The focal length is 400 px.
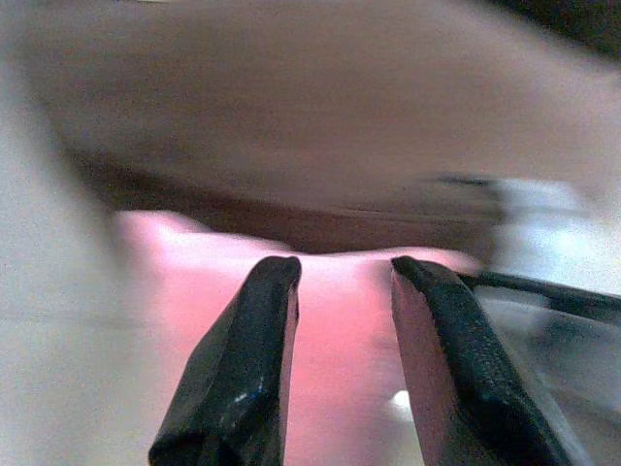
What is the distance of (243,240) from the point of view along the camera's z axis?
30.6 cm

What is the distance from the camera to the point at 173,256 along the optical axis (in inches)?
12.02

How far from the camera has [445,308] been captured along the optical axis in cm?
7.0

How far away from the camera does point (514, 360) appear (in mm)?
61

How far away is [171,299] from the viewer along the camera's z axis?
31.2cm

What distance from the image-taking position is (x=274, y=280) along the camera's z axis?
0.080 meters

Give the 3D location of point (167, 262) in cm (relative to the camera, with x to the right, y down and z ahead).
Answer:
(-11.6, 2.3, 31.1)

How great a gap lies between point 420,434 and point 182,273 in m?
0.254

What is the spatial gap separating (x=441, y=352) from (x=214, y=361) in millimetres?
37

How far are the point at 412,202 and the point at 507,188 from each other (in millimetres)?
86

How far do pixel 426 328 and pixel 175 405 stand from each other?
0.045m

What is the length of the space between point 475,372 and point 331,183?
0.250 metres

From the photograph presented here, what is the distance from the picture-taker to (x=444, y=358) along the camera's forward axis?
0.063 m

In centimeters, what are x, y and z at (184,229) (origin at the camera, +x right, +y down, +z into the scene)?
(-10.2, -0.4, 31.0)

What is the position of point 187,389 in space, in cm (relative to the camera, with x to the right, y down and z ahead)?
(-2.0, 2.4, 6.1)

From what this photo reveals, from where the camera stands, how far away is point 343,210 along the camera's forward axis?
30.7cm

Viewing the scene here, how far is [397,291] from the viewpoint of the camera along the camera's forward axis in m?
0.100
